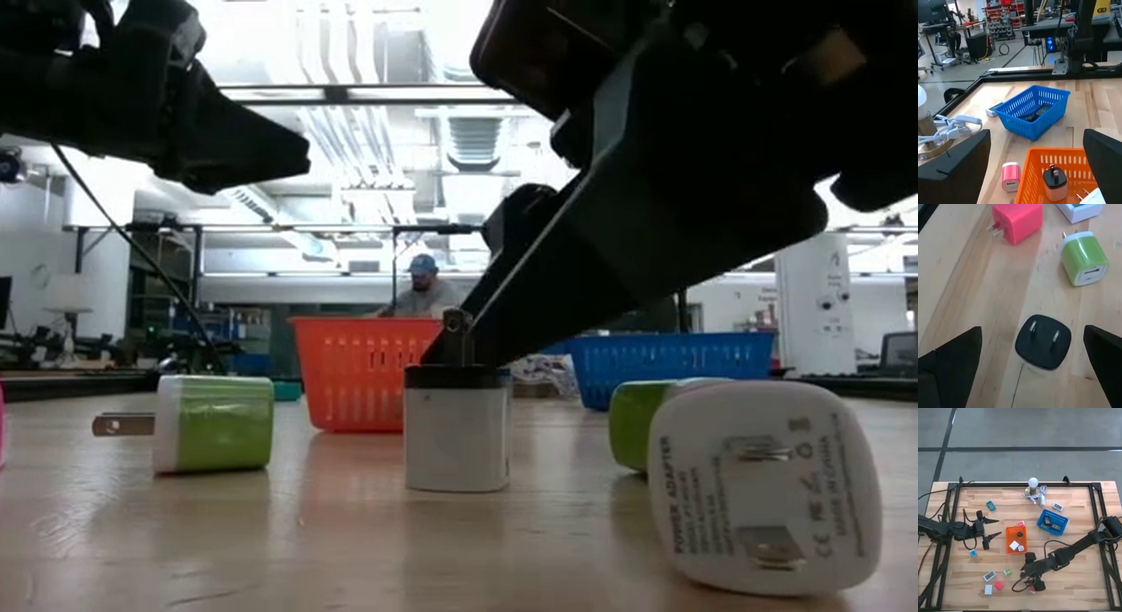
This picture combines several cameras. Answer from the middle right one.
- How far apart are the green charger at pixel 1084,258 and the small charger at pixel 1044,341 in real space, point to point?
- 3.0 in
- will need to grip the small charger at pixel 1044,341, how wide is it
- 1.2 in
- Seen from the camera, which is farther off, the green charger at pixel 1084,258 or the small charger at pixel 1044,341?
- the green charger
